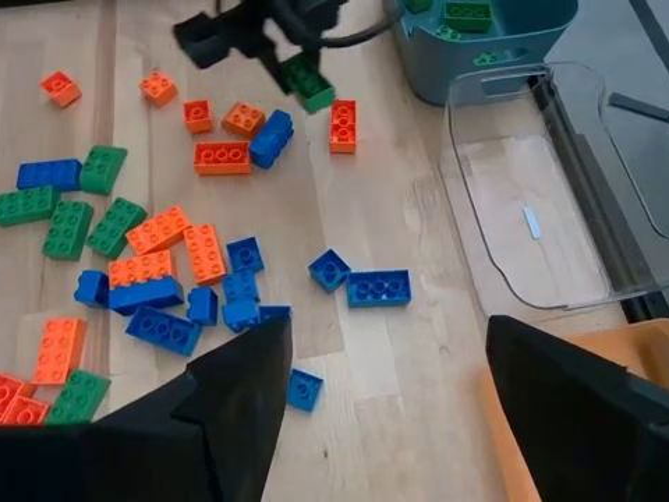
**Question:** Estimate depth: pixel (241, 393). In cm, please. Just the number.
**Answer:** 7.1

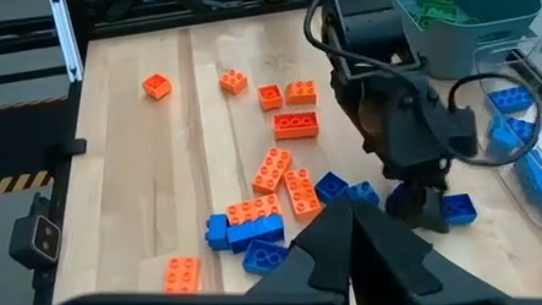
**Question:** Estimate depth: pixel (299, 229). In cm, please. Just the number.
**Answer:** 49.0

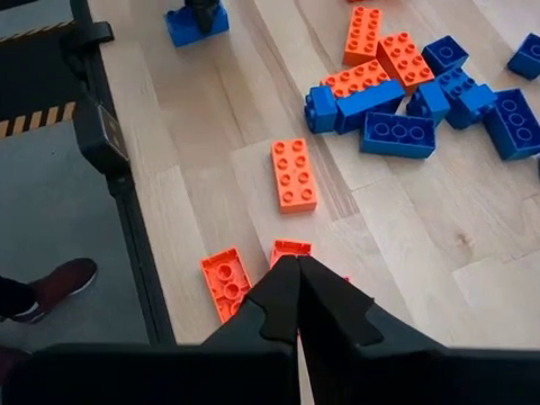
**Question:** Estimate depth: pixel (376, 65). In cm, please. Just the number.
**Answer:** 36.2

